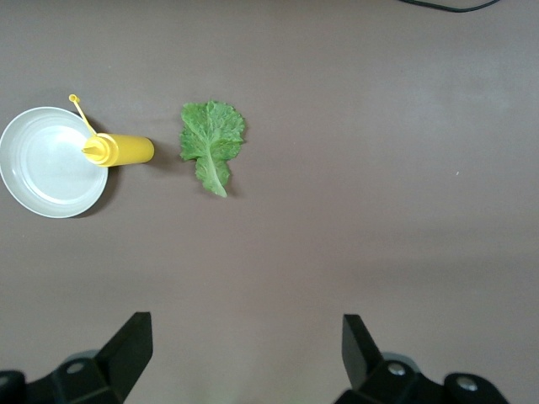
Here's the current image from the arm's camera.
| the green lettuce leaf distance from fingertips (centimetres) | 45 |
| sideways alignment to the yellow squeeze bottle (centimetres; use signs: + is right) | -22 |
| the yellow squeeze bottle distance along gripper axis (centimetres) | 30 |
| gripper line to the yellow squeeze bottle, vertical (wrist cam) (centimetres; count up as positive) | 10 |
